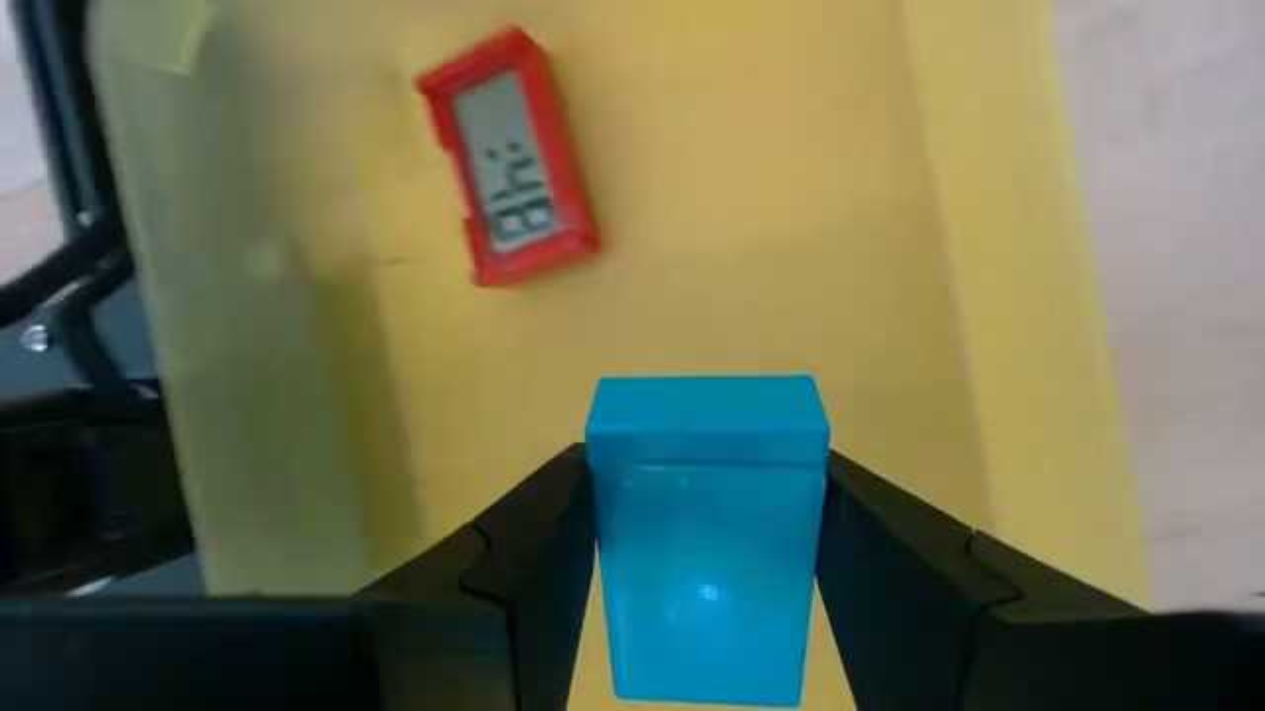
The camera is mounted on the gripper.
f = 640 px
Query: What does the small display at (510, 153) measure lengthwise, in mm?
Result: 64 mm.
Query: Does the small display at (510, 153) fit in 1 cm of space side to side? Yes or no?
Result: No.
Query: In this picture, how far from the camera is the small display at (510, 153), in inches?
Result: 6.9 in.
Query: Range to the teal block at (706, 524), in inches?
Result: 3.8 in.
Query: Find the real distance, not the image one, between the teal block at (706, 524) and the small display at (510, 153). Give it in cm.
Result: 12.2 cm.
